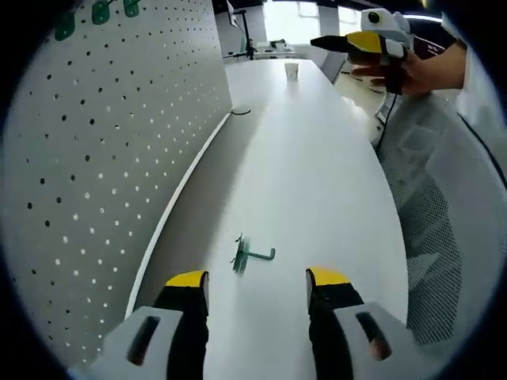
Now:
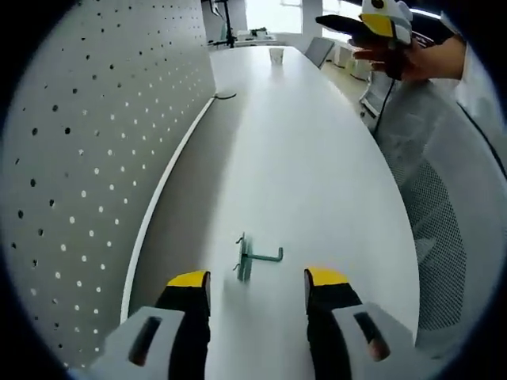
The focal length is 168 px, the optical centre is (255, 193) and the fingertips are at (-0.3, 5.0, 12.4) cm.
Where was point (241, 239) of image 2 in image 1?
[239, 238]
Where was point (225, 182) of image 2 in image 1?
[234, 192]
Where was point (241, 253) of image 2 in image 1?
[237, 250]
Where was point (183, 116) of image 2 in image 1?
[200, 131]
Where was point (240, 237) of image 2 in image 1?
[239, 237]
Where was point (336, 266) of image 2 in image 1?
[334, 267]
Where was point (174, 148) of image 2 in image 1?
[190, 162]
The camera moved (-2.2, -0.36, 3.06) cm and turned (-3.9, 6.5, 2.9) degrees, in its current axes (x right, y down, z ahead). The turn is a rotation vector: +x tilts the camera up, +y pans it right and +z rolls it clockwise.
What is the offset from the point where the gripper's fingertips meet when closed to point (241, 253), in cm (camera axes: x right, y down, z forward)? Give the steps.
Match in image 1: (237, 250)
Lens distortion: small
Corrected for the turn = (237, 250) rotated by (3.9, -6.5, -2.9) degrees = (221, 240)
Disparity in x = 221 - 241 = -20 px
Pixels from centre = 221 - 255 = -34 px
Depth = (focal length * move right - pixels from centre * move ahead) / disparity = (168 * (-2.2) - (-34) * 3.06) / (-20) = (-369.6 - (-104.04)) / (-20) = -265.56 / (-20) = 13.3 cm
Right of the camera: about -1.2 cm
Down from the camera: about 5.0 cm
Offset = (right, down, depth) - fingertips = (-1.2, 5.0, 13.3) - (-0.3, 5.0, 12.4) = (-0.9, 0.0, 0.9) cm
Is that point where the fingertips would close? maybe
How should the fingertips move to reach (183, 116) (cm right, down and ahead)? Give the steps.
Match in image 1: (200, 131)
Lens distortion: too large to triangulate
Depth by eye: about 25.2 cm
Right of the camera: about -12.7 cm
Down from the camera: about -13.4 cm
Offset = (right, down, depth) - fingertips = (-12.7, -13.4, 25.2) - (-0.3, 5.0, 12.4) = (-12.4, -18.4, 12.8) cm
Is that point where the fingertips would close? no
